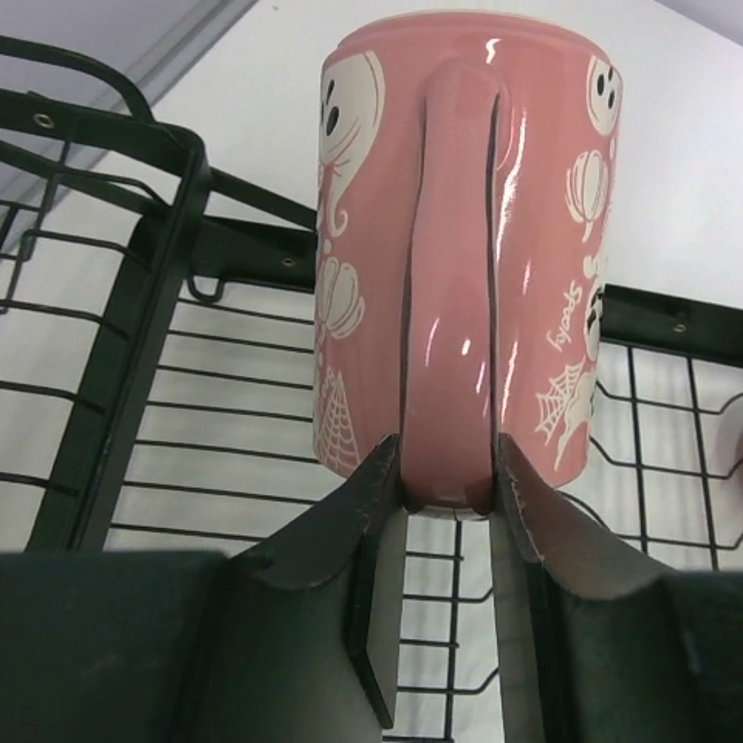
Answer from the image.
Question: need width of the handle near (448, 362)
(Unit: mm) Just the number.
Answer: 19

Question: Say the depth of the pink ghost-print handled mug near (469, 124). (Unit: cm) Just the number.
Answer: 13.7

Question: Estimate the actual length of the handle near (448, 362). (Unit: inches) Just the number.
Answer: 4.0

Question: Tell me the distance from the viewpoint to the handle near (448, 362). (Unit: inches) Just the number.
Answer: 5.2

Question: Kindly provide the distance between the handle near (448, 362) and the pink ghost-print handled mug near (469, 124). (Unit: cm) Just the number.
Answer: 5.5

